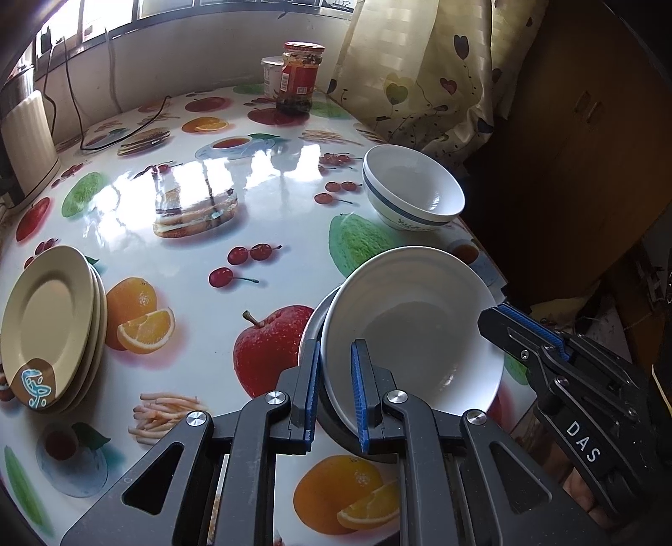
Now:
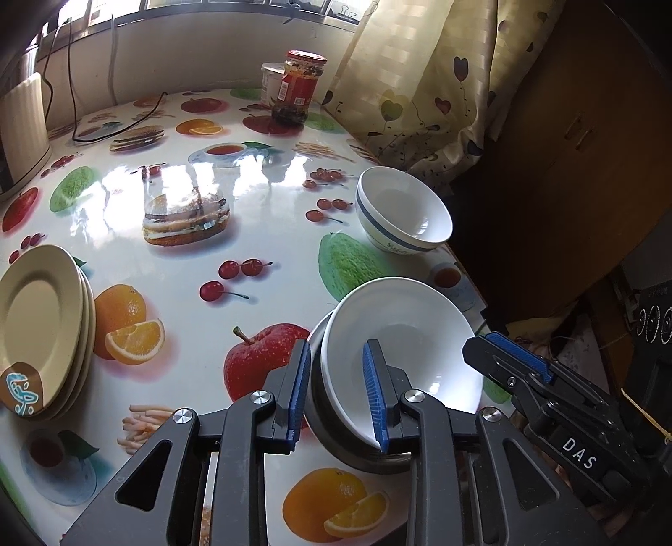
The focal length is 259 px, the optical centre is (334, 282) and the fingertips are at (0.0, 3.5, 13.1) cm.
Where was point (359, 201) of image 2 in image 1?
[367, 180]
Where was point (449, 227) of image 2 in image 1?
[461, 201]
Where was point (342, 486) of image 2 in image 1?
[357, 474]
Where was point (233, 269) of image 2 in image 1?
[242, 255]
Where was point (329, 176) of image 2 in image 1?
[337, 160]
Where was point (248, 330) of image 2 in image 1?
[257, 313]
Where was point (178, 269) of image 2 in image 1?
[188, 259]
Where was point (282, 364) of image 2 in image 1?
[293, 348]
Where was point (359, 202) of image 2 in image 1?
[366, 181]
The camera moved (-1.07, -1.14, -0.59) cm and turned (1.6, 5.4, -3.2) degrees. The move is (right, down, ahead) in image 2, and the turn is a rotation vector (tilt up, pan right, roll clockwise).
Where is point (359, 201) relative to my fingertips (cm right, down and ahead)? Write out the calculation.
Same point in image 1: (367, 180)
Lens distortion: small
With the camera's turn undone = (367, 180) rotated by (-1.6, -5.4, 3.2) degrees = (348, 190)
Disparity in x = 348 - 359 = -11 px
Pixels from centre = 348 - 334 = 14 px
Depth = (focal length * move right - pixels from centre * move ahead) / disparity = (259 * (-1.07) - 14 * (-0.59)) / (-11) = (-277.13 - (-8.26)) / (-11) = -268.87 / (-11) = 24.4 cm
Right of the camera ≈ 2.5 cm
Down from the camera ≈ -7.9 cm
Offset = (right, down, depth) - fingertips = (2.5, -7.9, 24.4) - (0.0, 3.5, 13.1) = (2.5, -11.4, 11.3) cm
Between the fingers? no
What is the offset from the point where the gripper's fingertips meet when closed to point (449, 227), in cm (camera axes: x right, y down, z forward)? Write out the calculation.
Same point in image 1: (461, 201)
Lens distortion: too large to triangulate
Depth by eye ≈ 25.3 cm
Right of the camera ≈ 12.3 cm
Down from the camera ≈ -5.8 cm
Offset = (right, down, depth) - fingertips = (12.3, -5.8, 25.3) - (0.0, 3.5, 13.1) = (12.3, -9.3, 12.2) cm
Between the fingers? no
